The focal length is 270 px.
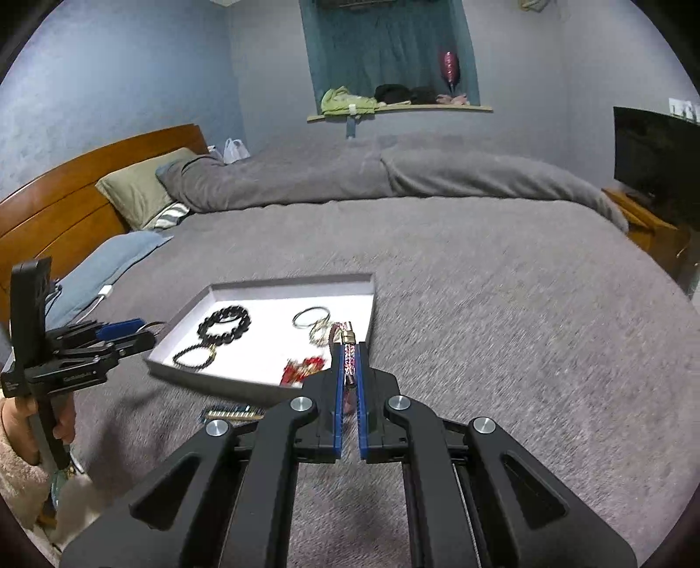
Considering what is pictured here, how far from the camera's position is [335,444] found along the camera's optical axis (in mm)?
66

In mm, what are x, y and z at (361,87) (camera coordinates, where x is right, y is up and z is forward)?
(153, 2065, 2231)

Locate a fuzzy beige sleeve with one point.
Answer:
(19, 489)

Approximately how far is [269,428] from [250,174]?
117.6 cm

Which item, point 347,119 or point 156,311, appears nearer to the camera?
point 156,311

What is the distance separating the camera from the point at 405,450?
0.065m

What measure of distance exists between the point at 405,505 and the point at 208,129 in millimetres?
2420

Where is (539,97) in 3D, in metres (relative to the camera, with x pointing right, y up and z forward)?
(1.663, 1.634, 1.420)

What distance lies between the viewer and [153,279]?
58.4 centimetres

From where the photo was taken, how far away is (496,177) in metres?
0.655

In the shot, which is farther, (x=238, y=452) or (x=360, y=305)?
(x=360, y=305)

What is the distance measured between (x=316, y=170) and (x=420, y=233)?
20.73 inches

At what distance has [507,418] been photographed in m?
0.180

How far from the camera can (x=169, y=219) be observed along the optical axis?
1002 mm

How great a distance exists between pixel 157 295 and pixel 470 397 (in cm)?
62.0

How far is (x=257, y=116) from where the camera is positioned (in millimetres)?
2092

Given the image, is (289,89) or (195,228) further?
(289,89)

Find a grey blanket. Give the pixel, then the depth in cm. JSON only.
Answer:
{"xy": [481, 284], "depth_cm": 34.7}

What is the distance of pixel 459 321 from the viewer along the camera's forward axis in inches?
11.66
